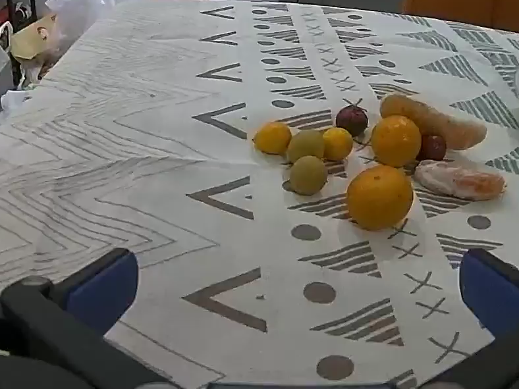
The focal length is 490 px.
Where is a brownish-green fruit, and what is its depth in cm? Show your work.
Pixel: (307, 176)
Opposite edges: (300, 194), (315, 156)
Size in pixels = √((315 - 300)² + (194 - 156)²) = 41 px
True size ≈ 2.7 cm
Distance from the camera = focal length · true size / size in pixels = 490 · 2.7 / 41 = 32.3 cm
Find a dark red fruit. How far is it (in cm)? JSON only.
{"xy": [431, 149], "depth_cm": 37.1}
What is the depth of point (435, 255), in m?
0.297
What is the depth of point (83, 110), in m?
0.377
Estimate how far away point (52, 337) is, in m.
0.068
